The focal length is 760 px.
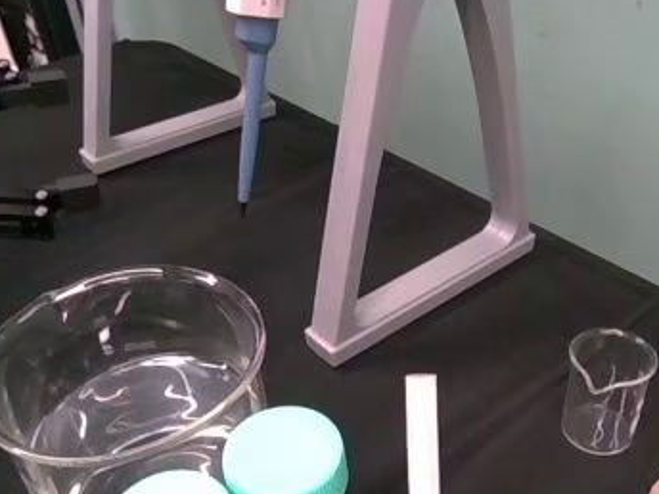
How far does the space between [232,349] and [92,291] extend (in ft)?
0.184

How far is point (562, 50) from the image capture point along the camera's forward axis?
749mm

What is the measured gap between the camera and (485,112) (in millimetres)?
415

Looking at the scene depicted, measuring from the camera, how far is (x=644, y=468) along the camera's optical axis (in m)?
0.336

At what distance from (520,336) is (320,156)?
0.796ft

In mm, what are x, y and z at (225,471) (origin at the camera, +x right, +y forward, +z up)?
(-28, 203, -61)

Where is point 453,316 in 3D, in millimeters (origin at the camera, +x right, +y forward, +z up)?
(72, 432, -41)

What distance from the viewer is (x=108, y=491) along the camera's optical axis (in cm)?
21.7

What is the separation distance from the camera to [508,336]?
1.367 feet

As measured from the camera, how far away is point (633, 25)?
0.677 meters

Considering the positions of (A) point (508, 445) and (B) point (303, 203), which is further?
(B) point (303, 203)

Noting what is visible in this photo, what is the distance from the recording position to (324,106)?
3.593ft

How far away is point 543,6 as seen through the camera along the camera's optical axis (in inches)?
29.41

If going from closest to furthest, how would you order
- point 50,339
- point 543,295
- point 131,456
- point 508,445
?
point 131,456 → point 50,339 → point 508,445 → point 543,295

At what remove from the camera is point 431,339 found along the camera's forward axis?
41.8 centimetres

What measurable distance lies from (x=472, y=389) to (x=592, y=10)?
0.466 metres

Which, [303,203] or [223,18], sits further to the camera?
[223,18]

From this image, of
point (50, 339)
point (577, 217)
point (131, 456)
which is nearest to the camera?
point (131, 456)

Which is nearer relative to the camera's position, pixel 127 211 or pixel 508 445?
pixel 508 445

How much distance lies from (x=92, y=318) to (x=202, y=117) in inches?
14.63

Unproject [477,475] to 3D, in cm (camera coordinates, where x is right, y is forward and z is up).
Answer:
(6.9, 34.1, -10.7)

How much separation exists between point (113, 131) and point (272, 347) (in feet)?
1.047
